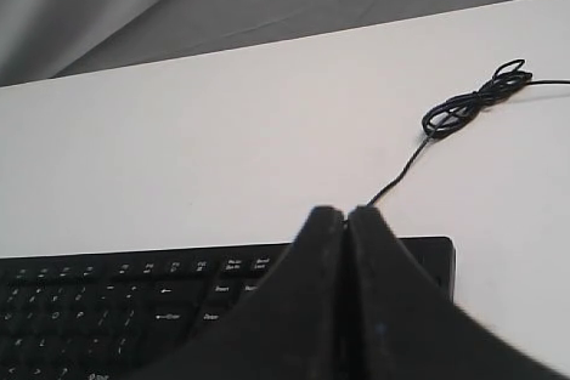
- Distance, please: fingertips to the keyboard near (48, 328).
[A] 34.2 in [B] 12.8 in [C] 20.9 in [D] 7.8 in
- B
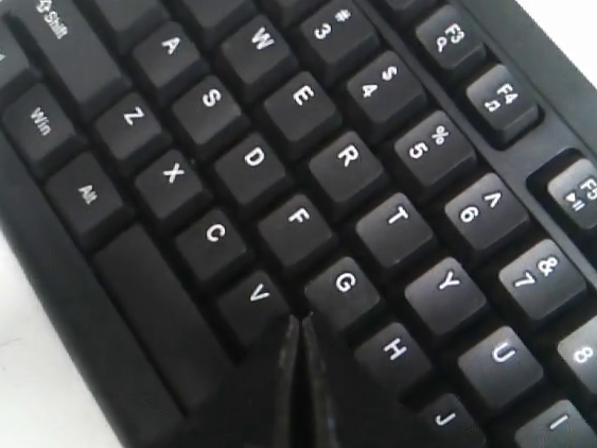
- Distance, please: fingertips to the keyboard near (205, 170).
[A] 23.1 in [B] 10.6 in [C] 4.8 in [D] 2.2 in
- D
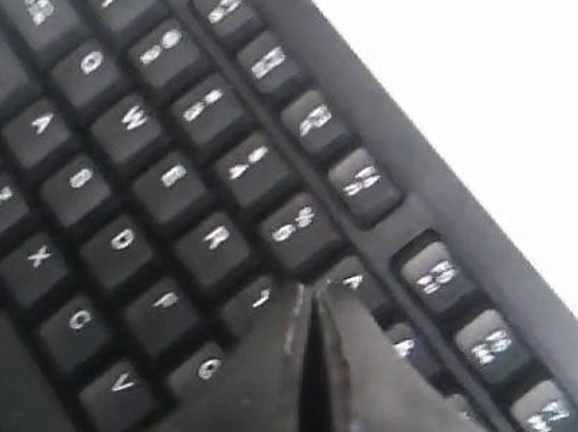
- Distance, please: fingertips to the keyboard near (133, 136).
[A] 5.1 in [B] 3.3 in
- B
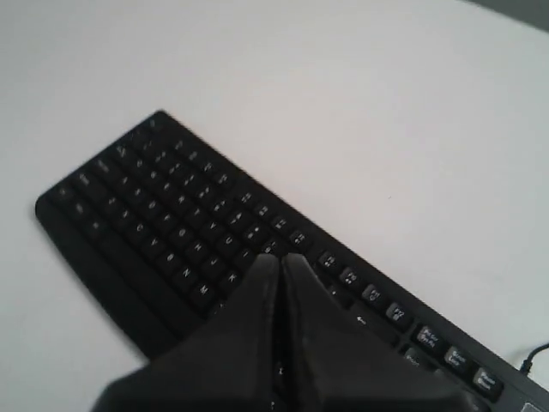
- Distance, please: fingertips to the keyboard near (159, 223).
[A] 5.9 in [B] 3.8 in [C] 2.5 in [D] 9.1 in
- D
